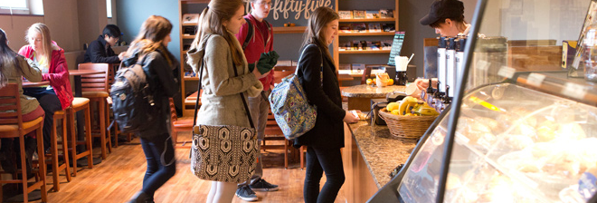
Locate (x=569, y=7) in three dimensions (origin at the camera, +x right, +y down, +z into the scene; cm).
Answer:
(68, -24, 142)

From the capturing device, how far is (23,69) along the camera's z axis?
4.26 m

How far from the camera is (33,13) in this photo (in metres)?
6.41

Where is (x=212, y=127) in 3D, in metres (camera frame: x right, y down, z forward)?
(-0.45, 0.14, 2.90)

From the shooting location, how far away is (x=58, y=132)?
6302 mm

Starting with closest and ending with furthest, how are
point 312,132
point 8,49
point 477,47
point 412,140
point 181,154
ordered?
point 477,47, point 412,140, point 312,132, point 8,49, point 181,154

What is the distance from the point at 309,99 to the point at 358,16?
6242mm

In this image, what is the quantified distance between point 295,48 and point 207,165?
258 inches

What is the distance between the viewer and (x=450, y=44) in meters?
2.19

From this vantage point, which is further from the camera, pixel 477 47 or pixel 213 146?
pixel 213 146

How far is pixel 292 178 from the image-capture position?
5074 mm

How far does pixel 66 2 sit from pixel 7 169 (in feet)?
11.5

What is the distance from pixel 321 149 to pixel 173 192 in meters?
2.02

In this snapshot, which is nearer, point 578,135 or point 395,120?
point 578,135

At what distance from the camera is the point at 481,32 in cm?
116

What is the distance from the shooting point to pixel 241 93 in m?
2.99

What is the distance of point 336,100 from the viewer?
3.14 meters

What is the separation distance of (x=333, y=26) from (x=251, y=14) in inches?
45.4

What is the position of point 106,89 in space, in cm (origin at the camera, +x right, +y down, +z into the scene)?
(-208, -13, 591)

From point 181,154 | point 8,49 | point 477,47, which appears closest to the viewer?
point 477,47

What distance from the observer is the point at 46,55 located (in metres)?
4.93

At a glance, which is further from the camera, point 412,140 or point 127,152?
point 127,152

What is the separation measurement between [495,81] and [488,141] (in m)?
0.15
